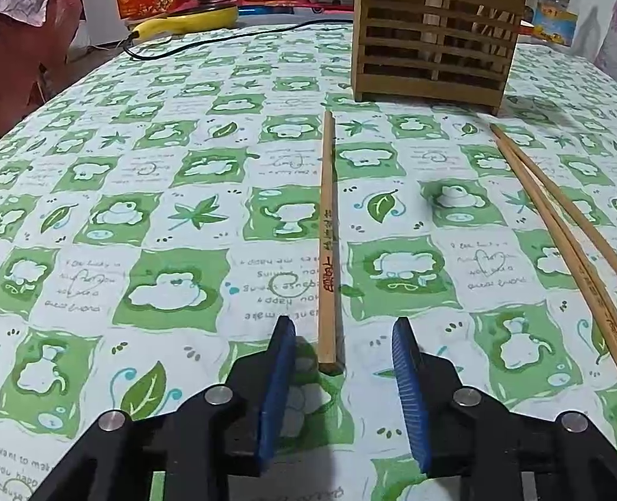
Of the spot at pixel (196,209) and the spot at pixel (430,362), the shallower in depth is the spot at pixel (430,362).
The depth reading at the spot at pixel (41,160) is 229 mm.
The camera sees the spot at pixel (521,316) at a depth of 133 mm.
